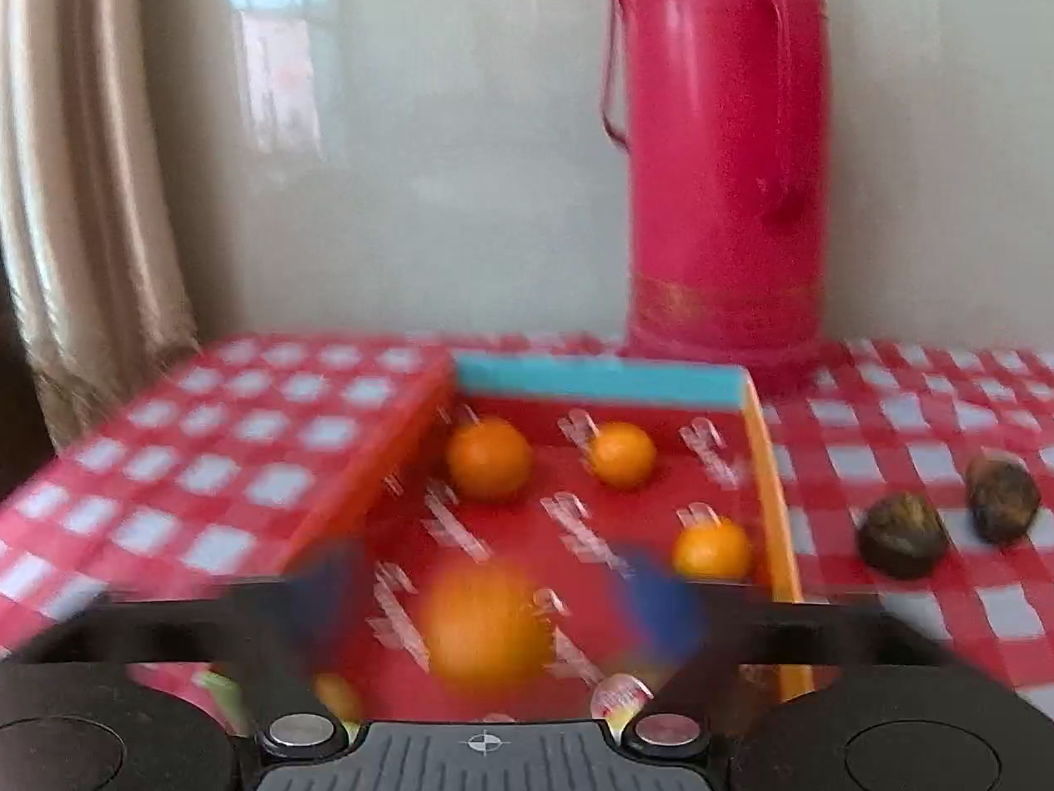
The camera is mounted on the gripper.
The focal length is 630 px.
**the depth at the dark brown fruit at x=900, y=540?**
About 226 mm.

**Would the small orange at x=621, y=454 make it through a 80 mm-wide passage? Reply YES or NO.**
YES

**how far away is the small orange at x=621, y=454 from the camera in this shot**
Approximately 304 mm.

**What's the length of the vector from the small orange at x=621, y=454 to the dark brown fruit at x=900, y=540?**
roughly 144 mm

